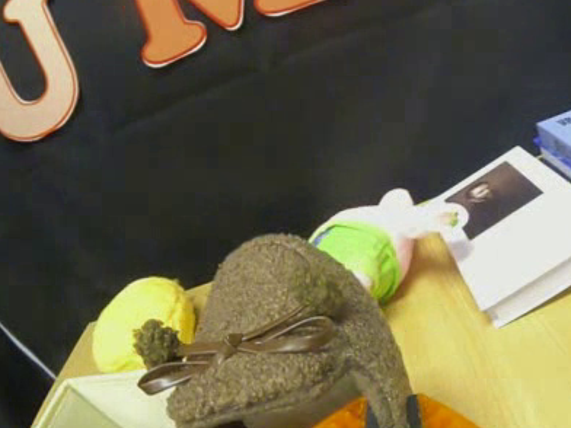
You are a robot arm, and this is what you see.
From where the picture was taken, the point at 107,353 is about 59.9cm away.
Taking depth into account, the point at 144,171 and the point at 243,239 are 23.2cm apart.
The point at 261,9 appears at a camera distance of 69.6cm.
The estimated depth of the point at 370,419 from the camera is 12.4cm.
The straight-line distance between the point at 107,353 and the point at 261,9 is 62.2cm.
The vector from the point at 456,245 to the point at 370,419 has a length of 44.9cm.
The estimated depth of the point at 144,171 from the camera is 84.0cm.
